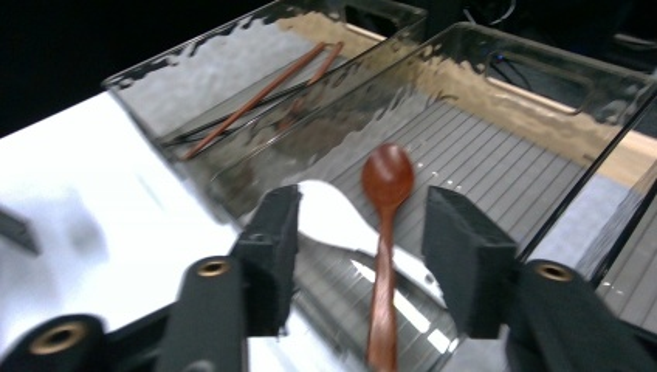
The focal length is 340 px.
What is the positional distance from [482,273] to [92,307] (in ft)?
0.897

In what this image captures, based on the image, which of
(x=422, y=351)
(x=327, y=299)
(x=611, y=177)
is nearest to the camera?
(x=422, y=351)

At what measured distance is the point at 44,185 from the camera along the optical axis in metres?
0.331

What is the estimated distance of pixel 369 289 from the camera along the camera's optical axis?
0.737 ft

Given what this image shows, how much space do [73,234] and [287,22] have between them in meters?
0.306

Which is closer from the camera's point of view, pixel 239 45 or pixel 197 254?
pixel 197 254

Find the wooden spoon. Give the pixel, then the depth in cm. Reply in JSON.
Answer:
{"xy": [386, 233], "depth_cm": 22.8}

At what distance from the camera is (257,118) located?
9.24 inches

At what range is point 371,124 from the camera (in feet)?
0.941

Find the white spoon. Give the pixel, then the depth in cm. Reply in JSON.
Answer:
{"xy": [341, 222], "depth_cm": 24.4}

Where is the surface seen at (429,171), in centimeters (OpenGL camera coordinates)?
(8.6, 1.2, -28.4)

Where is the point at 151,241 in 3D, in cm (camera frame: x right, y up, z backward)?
(-14.4, -4.5, -27.3)

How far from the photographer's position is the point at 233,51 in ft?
1.190

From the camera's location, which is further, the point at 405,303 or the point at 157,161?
the point at 157,161

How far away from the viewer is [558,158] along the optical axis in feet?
0.912

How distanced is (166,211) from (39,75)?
401 mm

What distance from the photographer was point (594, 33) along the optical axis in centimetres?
114.2

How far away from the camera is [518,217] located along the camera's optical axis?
24.6 centimetres

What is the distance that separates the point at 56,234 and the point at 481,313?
34.5 cm
